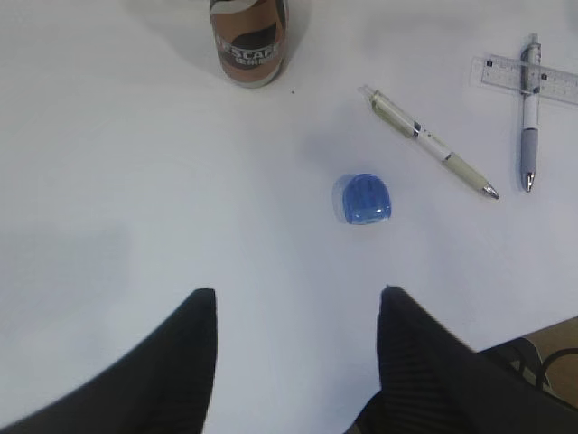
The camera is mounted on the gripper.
[INFO] foreground pick, the blue pencil sharpener near 366,194 vs the bottle near 249,27: the bottle
[INFO] the blue pencil sharpener near 366,194 width, estimated: 0.04 meters
